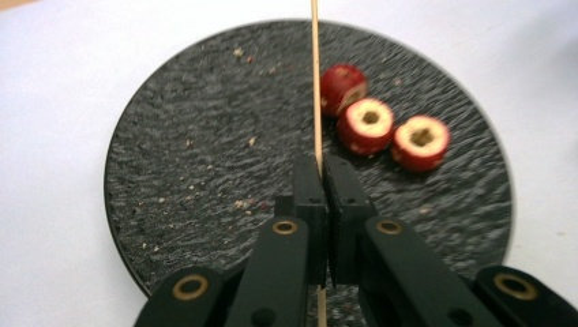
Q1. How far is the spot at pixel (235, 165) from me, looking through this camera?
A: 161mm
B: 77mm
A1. A

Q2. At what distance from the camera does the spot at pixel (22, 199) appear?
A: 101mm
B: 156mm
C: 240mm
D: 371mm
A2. B

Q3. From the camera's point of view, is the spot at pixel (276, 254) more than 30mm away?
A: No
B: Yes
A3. B

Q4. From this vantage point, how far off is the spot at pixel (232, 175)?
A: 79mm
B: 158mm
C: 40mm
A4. B

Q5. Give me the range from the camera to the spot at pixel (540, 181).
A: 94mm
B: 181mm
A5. B

